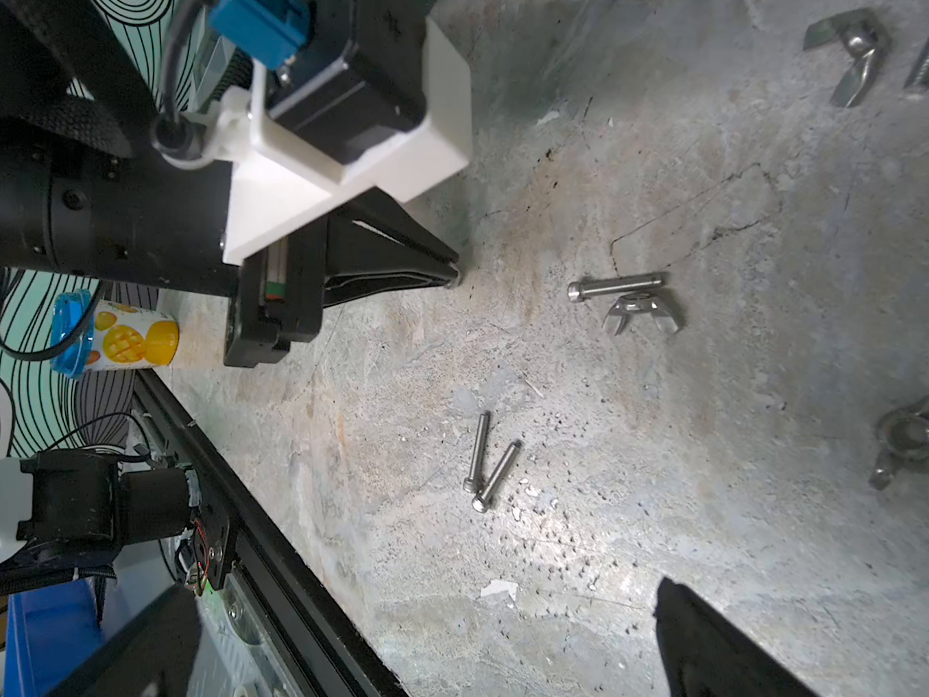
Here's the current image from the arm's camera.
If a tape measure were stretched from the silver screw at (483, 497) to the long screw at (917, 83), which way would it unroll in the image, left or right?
Right.

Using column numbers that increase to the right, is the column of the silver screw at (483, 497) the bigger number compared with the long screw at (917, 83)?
No.

